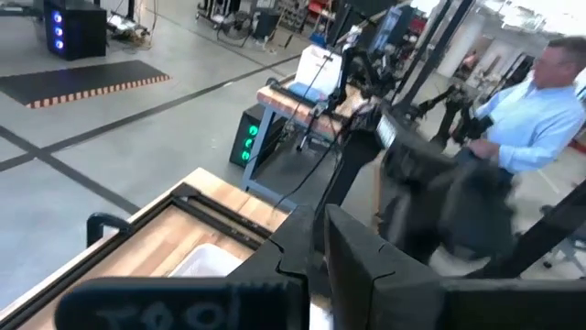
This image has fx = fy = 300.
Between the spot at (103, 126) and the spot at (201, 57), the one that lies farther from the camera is the spot at (201, 57).
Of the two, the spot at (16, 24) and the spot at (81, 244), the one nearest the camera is the spot at (81, 244).
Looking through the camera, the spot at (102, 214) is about 0.64 m away.
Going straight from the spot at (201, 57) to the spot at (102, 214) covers 4.00 m.
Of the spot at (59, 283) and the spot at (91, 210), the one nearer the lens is the spot at (59, 283).
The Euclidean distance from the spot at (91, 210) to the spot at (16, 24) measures 2.89 m.
